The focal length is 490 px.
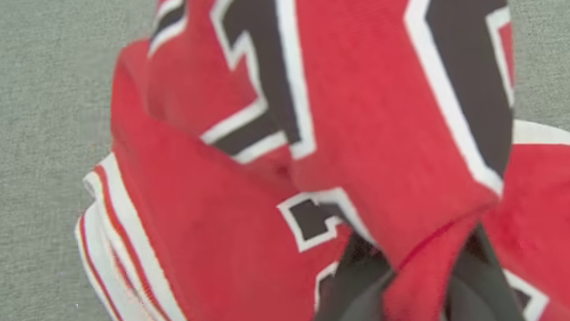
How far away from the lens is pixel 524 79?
243 millimetres

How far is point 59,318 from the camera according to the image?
234 mm

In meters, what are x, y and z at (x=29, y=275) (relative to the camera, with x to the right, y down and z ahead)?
(-0.109, 0.050, 0.245)

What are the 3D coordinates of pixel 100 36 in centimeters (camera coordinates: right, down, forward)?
(-10.0, -6.9, 30.3)

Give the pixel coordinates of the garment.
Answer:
(359, 90)

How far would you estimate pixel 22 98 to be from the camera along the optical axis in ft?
0.95

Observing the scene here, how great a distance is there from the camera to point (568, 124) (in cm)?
22.6

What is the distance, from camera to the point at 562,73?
24.1 cm

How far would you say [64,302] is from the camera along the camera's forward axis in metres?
0.24

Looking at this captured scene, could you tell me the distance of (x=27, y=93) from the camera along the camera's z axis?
290mm

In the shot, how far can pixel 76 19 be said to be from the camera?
12.34 inches
